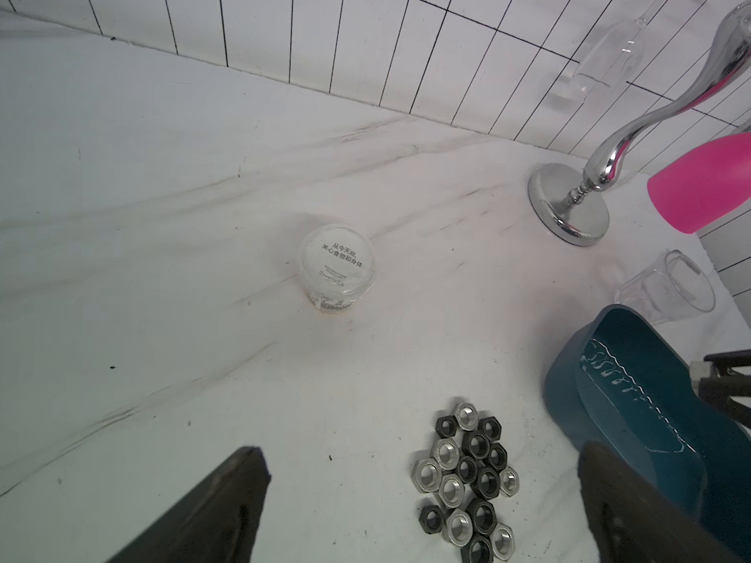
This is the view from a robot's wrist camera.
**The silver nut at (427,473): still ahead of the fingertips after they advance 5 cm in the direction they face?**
Yes

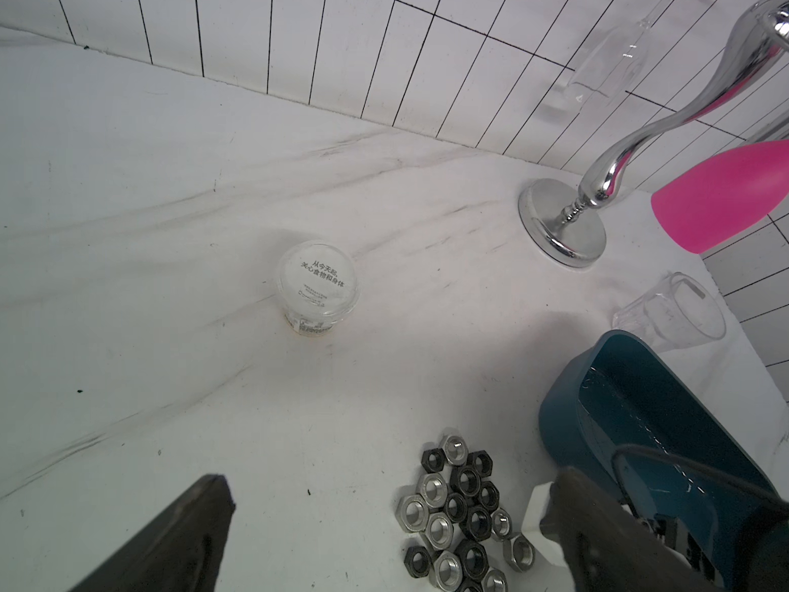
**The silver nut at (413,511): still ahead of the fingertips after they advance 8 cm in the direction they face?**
Yes

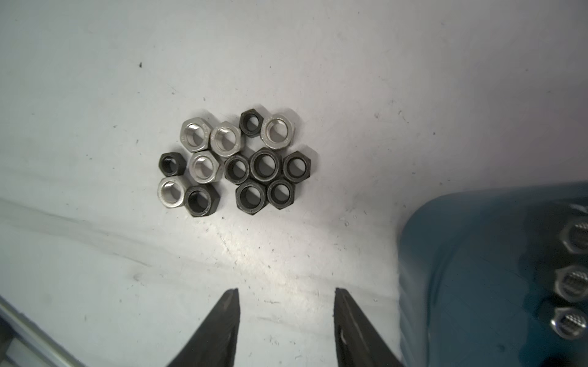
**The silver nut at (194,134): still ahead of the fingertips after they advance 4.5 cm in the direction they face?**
Yes

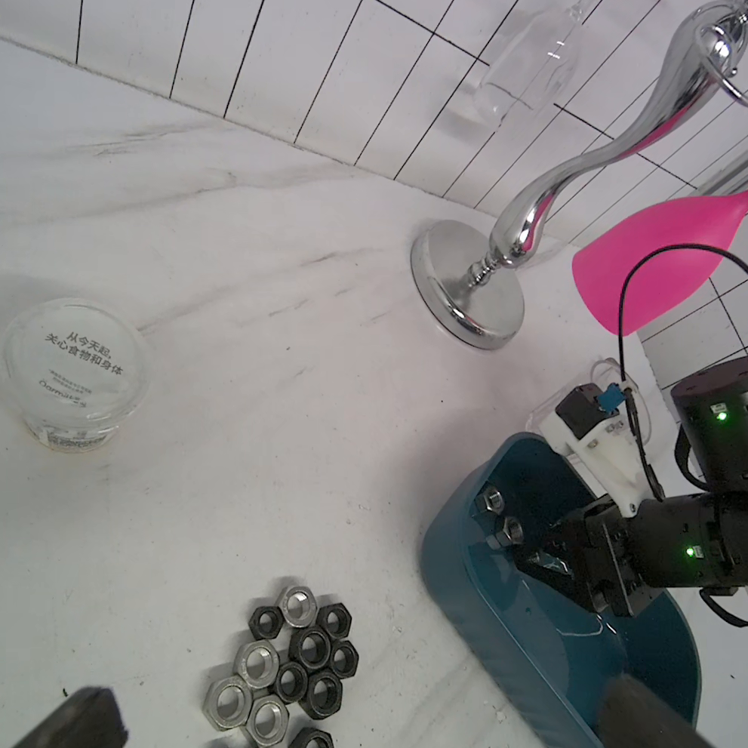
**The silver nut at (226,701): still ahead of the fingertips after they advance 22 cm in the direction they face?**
No

